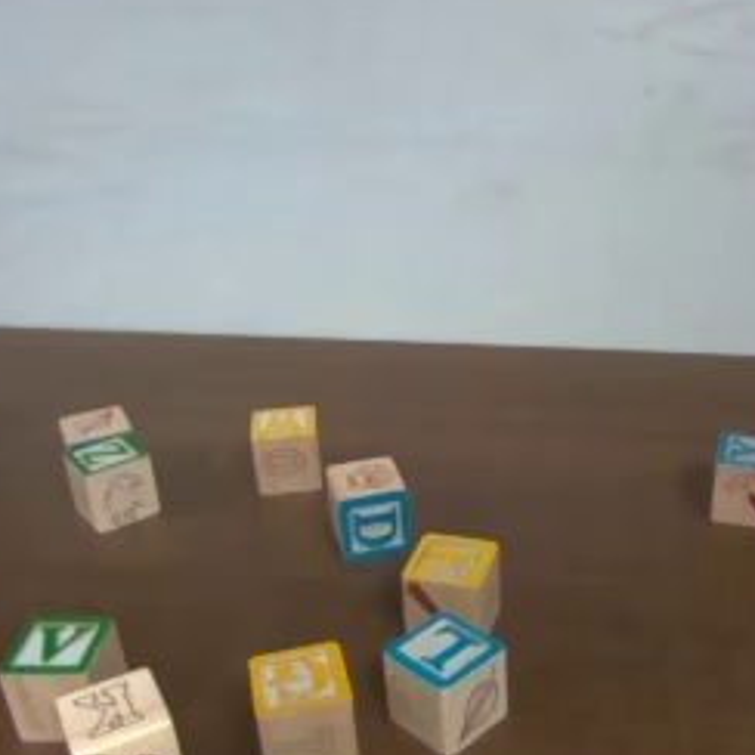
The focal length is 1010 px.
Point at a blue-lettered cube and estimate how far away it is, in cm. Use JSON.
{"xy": [450, 660], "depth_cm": 33.1}
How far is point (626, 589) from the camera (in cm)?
41.6
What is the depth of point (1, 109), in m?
0.615
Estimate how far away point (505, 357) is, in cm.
62.9
